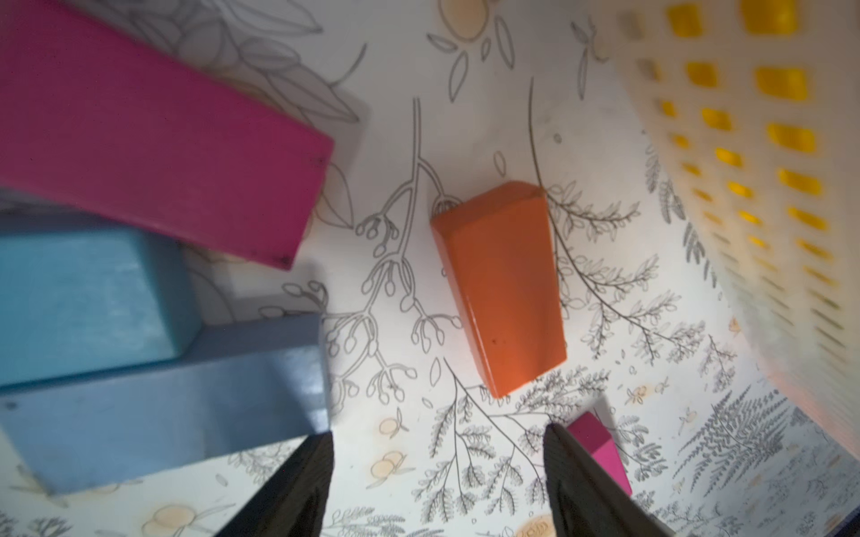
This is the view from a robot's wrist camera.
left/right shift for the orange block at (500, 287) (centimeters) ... 1.8 right
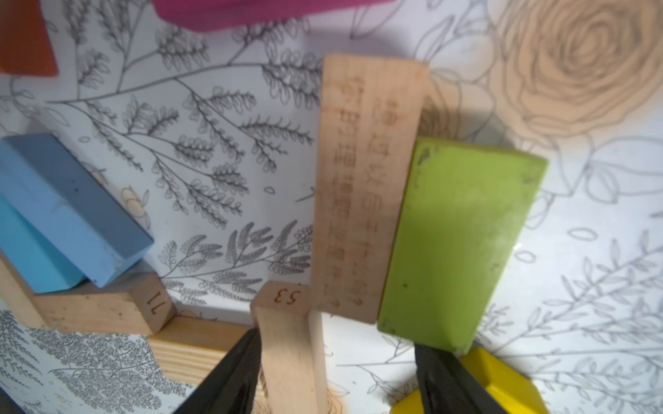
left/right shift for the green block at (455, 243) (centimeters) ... 3.2 right
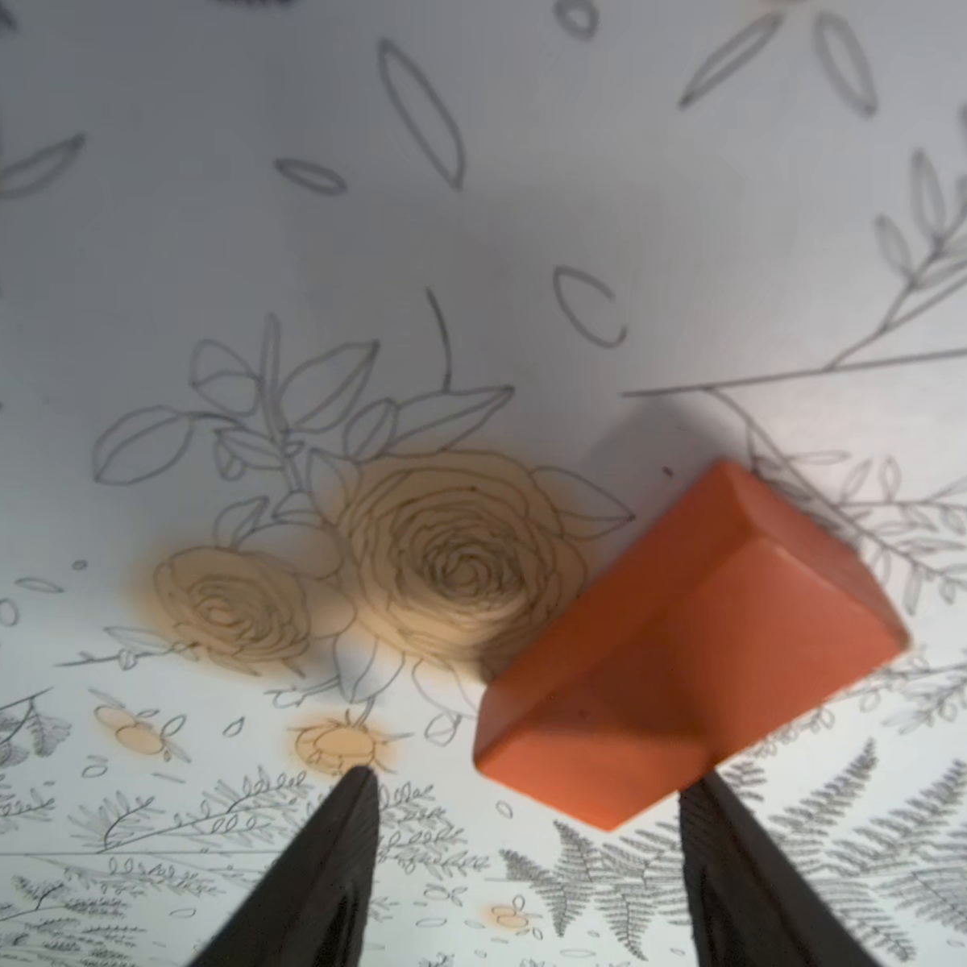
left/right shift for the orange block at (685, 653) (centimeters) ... 2.1 right
